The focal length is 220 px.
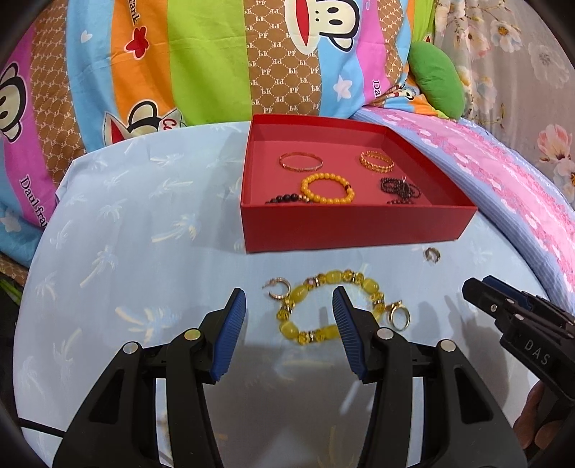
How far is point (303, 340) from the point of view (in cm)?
13.3

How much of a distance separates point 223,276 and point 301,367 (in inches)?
3.51

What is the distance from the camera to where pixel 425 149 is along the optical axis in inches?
12.79

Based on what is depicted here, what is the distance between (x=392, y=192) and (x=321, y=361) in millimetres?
223

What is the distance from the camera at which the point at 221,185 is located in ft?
0.823

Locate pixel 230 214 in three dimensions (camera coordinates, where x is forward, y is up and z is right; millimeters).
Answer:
(215, 19, -57)

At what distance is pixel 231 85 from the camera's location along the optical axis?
32.3cm

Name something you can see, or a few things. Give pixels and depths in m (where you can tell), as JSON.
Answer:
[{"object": "ring", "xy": [399, 317]}, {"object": "hoop", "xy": [277, 288]}, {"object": "orange bracelet", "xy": [327, 189]}, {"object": "yellow bracelet", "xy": [323, 310]}, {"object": "pale blue cloth", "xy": [126, 252], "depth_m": 0.172}]

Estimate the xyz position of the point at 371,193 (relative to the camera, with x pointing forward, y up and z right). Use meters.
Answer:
(0.257, 0.050, 0.104)

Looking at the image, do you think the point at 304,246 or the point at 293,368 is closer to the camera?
the point at 293,368

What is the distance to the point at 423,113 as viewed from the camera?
546 millimetres

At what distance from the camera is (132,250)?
0.571 feet

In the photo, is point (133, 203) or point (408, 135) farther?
point (408, 135)

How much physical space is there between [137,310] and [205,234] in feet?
0.306

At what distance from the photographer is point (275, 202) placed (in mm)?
219

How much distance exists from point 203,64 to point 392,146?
35.9cm

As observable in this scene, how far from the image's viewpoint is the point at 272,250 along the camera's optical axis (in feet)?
0.594

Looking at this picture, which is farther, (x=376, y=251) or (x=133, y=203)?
(x=133, y=203)
